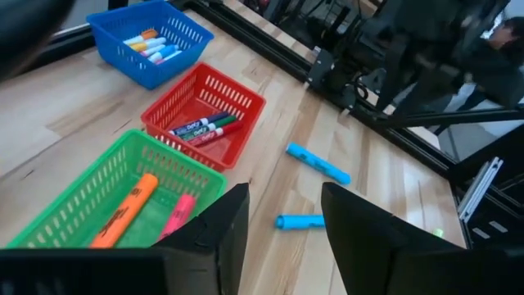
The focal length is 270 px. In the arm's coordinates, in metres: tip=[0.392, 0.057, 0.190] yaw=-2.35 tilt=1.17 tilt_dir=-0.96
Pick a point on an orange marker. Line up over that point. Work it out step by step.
Orange marker: pixel (124, 211)
Spot straight below the gripper: below the picture
Error right in the picture ≈ -0.082 m
Error up in the picture ≈ 0.072 m
Picture right, in the arm's axes = (cos(yaw), sin(yaw)) = (cos(-2.35), sin(-2.35)) = (-0.703, -0.711)
Picture up, in the arm's axes = (-sin(yaw), cos(yaw)) = (0.711, -0.703)
Move = error right × picture right + error up × picture up = -0.082 × (-0.703, -0.711) + 0.072 × (0.711, -0.703) = (0.109, 0.008) m
New position = tip + move = (0.392, 0.057) + (0.109, 0.008) = (0.501, 0.065) m
Distance to move = √(0.109² + 0.008²) = 0.109 m
Already lined up (within 0.02 m)? 0.109 ≥ 0.02, so no
